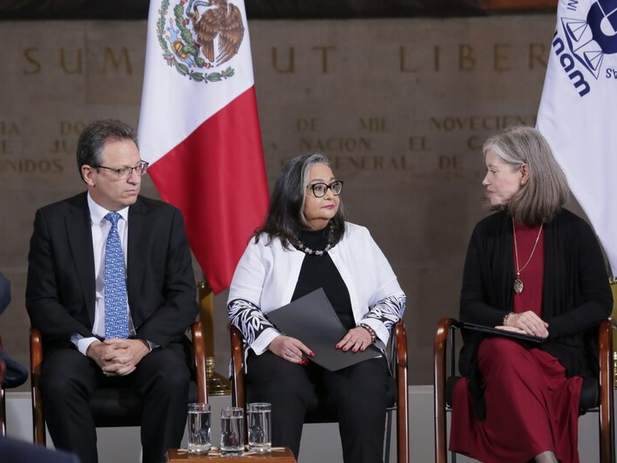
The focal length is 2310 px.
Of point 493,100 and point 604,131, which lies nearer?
point 604,131

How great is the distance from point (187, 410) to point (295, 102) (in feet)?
18.8

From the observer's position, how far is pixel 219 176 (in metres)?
10.8

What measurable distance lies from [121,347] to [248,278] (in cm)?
90

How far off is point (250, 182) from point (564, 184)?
6.46 ft

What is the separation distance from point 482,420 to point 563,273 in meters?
0.82

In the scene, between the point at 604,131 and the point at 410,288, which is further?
the point at 410,288

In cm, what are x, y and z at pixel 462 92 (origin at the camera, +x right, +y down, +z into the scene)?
(94, -85, 1408)

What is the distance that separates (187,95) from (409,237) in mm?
3690

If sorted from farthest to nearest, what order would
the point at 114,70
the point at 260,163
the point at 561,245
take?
the point at 114,70
the point at 260,163
the point at 561,245

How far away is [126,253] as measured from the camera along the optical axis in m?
9.17

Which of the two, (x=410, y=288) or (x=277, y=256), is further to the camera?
(x=410, y=288)

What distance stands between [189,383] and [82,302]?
1.98ft

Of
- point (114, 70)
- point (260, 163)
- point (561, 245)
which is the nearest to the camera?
point (561, 245)

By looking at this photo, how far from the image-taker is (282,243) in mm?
9399

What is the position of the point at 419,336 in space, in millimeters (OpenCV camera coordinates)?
(683, 645, 14217)

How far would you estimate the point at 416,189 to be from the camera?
559 inches

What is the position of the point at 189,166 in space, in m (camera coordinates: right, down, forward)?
(-0.56, -0.30, 10.83)

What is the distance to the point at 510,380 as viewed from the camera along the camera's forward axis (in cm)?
853

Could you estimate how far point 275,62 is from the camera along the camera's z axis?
46.2 ft

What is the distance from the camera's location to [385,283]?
950 centimetres

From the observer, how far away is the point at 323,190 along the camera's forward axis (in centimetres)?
935

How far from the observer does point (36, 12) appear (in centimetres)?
1393
